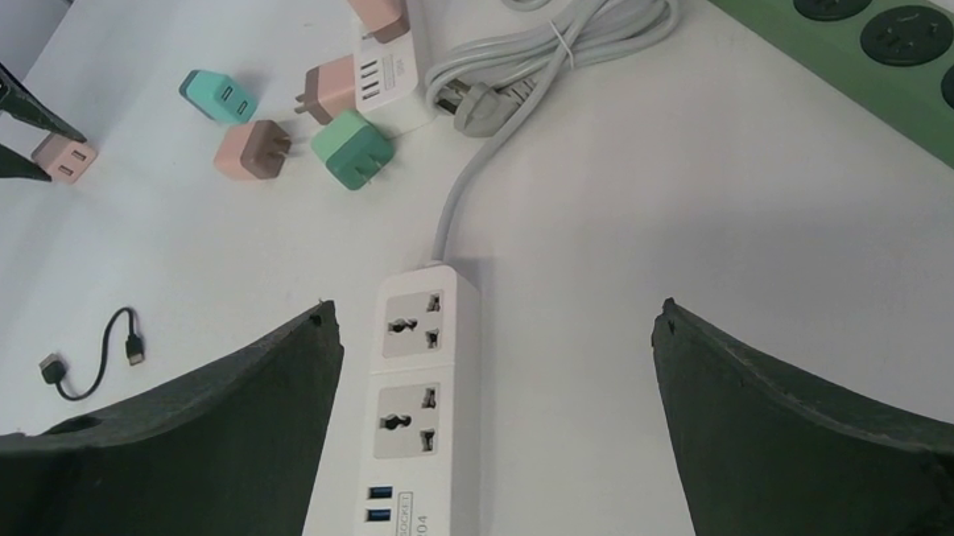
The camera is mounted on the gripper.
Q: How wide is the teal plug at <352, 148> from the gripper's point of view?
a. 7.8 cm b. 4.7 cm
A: b. 4.7 cm
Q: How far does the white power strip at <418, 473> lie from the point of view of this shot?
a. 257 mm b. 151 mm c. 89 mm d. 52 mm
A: a. 257 mm
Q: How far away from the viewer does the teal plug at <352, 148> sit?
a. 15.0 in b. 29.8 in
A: a. 15.0 in
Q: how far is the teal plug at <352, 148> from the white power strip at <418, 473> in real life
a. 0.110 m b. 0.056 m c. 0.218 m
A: c. 0.218 m
